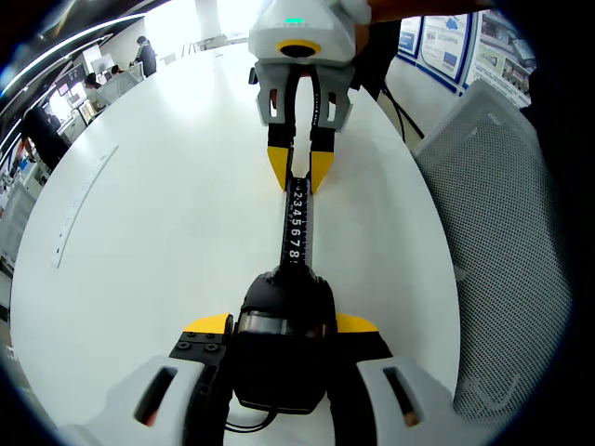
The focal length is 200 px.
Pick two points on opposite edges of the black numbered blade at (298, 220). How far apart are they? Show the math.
Actual span ≈ 2.4 cm
Edges: (285, 220), (312, 222)
Span in the image = √((312 − 285)² + (222 − 220)²) = 27 px
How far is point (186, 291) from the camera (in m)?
0.149
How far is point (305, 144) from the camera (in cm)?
24.4
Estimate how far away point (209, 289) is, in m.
0.152
